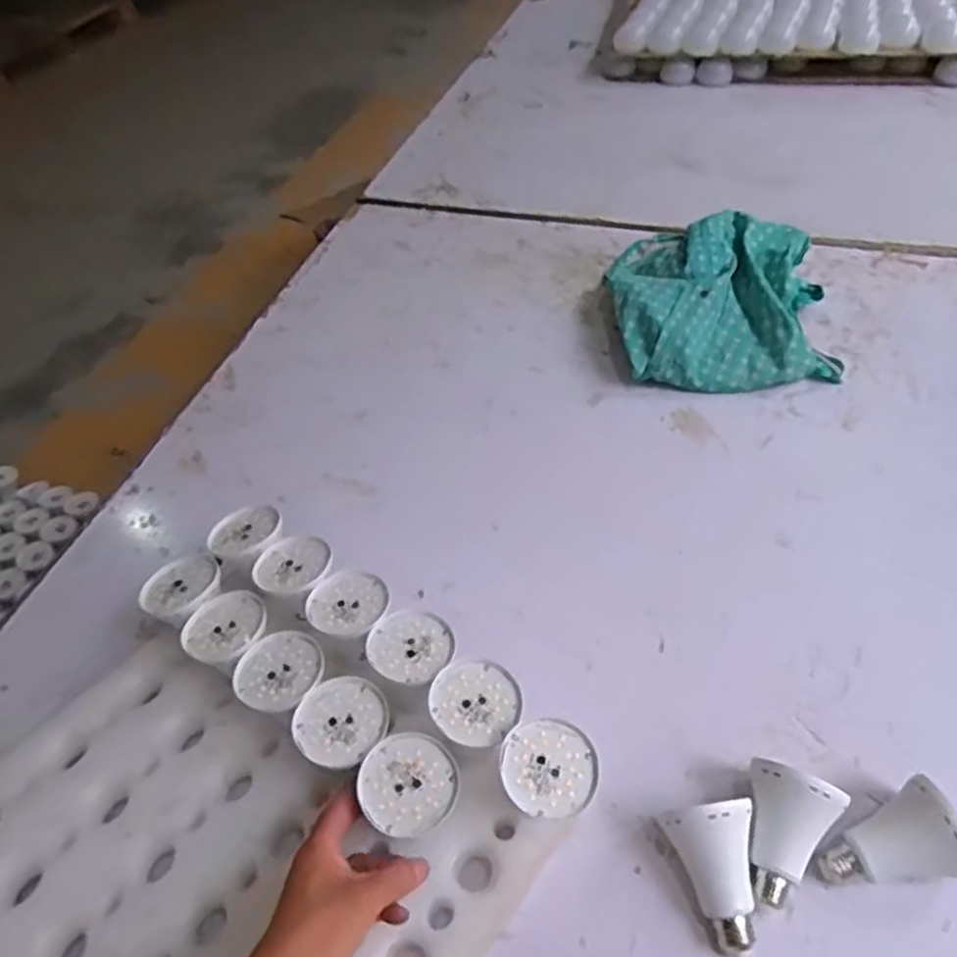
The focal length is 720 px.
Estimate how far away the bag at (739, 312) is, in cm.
89.5
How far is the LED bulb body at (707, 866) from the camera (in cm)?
48.5
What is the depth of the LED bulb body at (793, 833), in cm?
48.9
